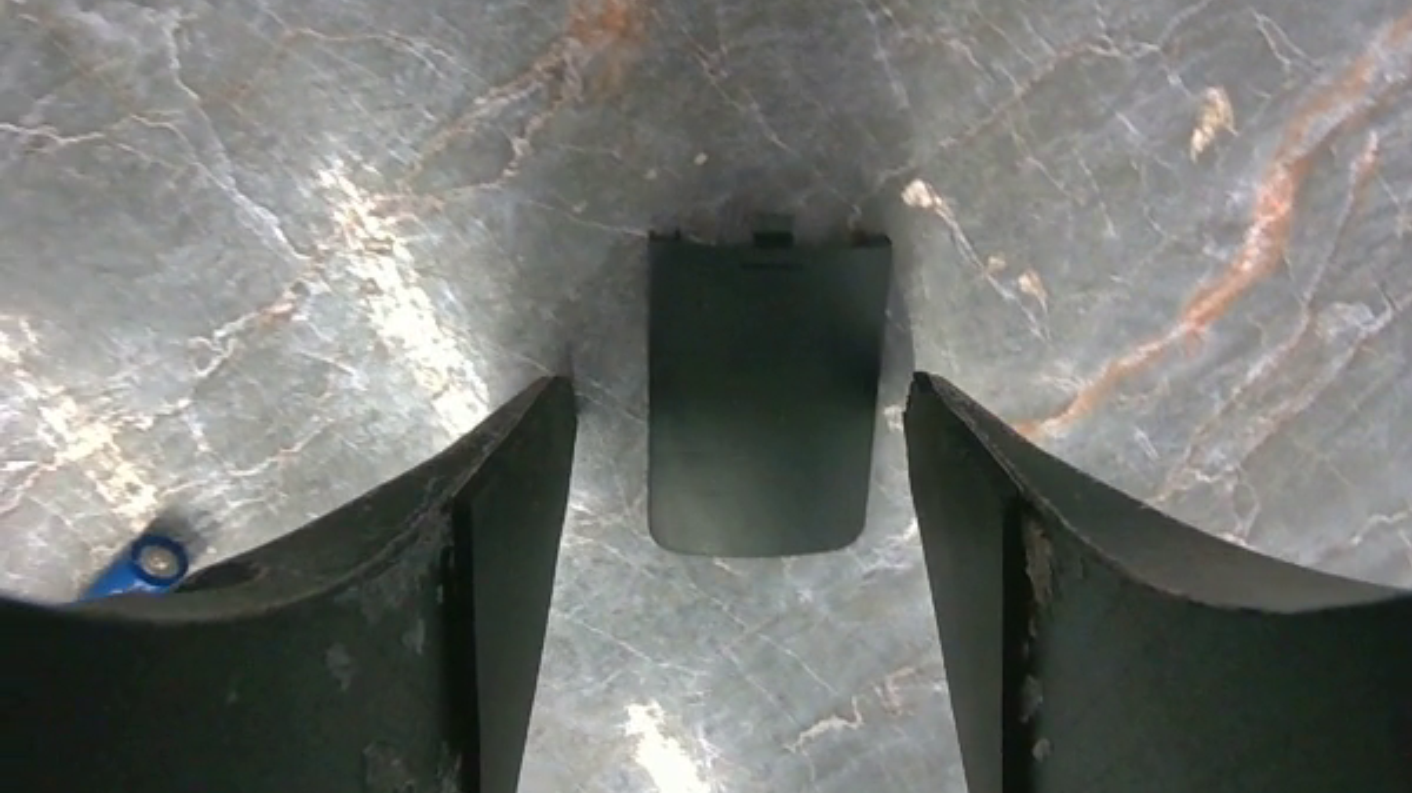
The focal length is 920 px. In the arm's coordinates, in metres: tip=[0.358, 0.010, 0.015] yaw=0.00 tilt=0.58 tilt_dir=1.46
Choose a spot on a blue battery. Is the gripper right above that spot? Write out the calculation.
Blue battery: at (154, 563)
Spot straight below the gripper: (734, 394)
Offset right in the image ≈ -0.096 m
Offset up in the image ≈ -0.026 m
Image right, in the arm's axes = (cos(yaw), sin(yaw)) = (cos(0.00), sin(0.00)) = (1.000, 0.000)
Image up, in the arm's axes = (-sin(yaw), cos(yaw)) = (0.000, 1.000)
Move = offset right * image right + offset up * image up = -0.096 * (1.000, 0.000) + (-0.026) * (0.000, 1.000) = (-0.096, -0.026) m
Goal = tip + move = (0.358, 0.010) + (-0.096, -0.026) = (0.262, -0.016) m
Length of the move = sqrt((-0.096)^2 + (-0.026)^2) = 0.099 m
Lined up (within 0.02 m)? 0.099 >= 0.02, so no
